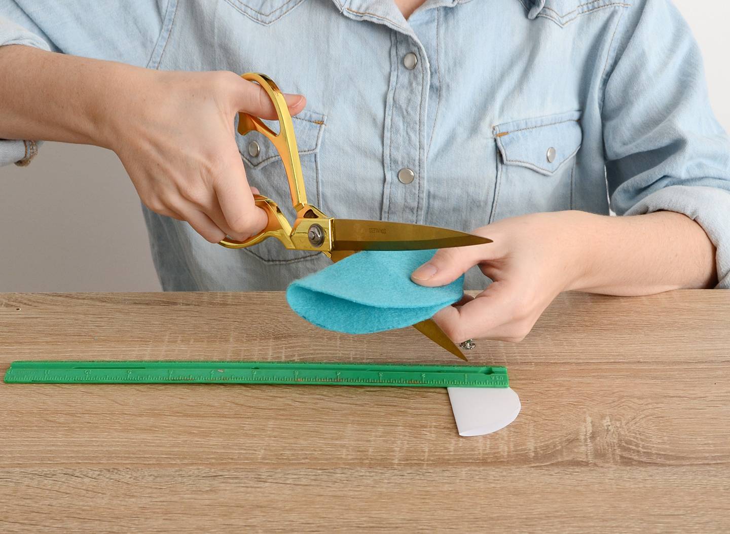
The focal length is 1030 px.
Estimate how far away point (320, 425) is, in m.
0.60
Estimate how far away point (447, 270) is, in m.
0.60
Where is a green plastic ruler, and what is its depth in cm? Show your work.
Position in the image: (257, 375)
Endpoints: (5, 375), (505, 375)
Size in pixels = 505 - 5 = 500 px
True size ≈ 31.0 cm
Distance from the camera = focal length · true size / size in pixels = 1030 · 31.0 / 500 = 63.9 cm
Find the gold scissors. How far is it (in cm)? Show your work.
Position in the image: (331, 228)
Endpoints: (240, 132), (465, 357)
Size in pixels = √((465 - 240)² + (357 - 132)²) = 318 px
True size ≈ 19.7 cm
Distance from the camera = focal length · true size / size in pixels = 1030 · 19.7 / 318 = 63.8 cm
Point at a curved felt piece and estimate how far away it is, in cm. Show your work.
Position in the image: (371, 293)
Endpoints: (286, 298), (463, 285)
Size in pixels = √((463 - 286)² + (298 - 285)²) = 177 px
True size ≈ 10.2 cm
Distance from the camera = focal length · true size / size in pixels = 1030 · 10.2 / 177 = 59.4 cm
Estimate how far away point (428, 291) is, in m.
0.60
